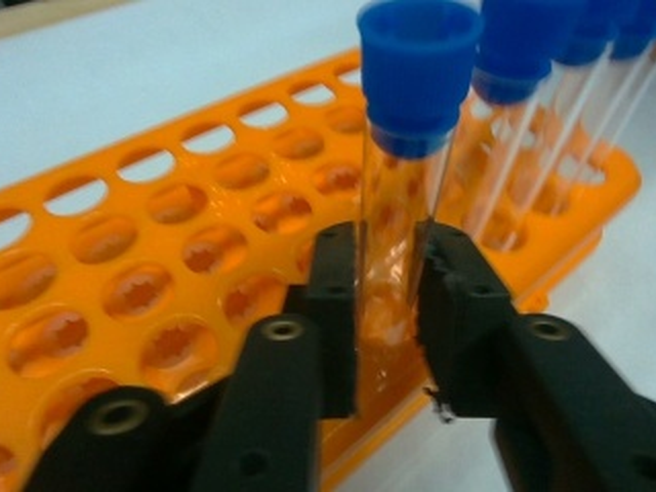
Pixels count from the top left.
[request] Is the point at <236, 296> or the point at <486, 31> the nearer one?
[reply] the point at <486, 31>
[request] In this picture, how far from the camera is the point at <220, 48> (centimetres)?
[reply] roughly 29.1 cm
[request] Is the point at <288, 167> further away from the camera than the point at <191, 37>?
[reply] nope
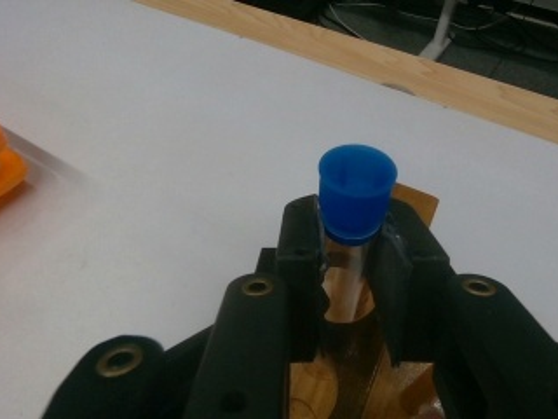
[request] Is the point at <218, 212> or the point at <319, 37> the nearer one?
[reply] the point at <218, 212>
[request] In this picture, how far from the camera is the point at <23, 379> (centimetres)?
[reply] roughly 17.6 cm
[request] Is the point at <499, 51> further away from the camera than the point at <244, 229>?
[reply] yep
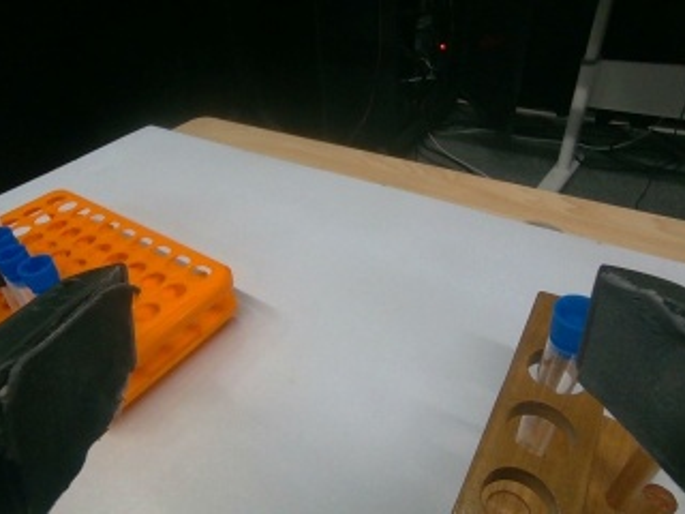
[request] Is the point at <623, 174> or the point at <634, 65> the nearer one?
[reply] the point at <634, 65>
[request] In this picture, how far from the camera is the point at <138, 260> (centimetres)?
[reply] roughly 32.8 cm
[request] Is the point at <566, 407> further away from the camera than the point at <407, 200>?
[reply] nope
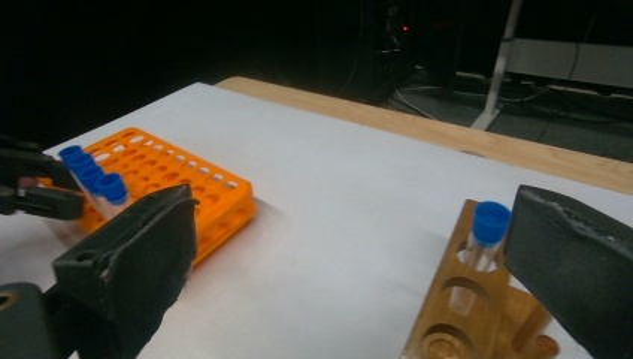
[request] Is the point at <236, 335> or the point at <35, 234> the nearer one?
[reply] the point at <236, 335>
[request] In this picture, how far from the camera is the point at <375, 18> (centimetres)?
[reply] roughly 160.8 cm
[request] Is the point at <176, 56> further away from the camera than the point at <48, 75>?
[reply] yep
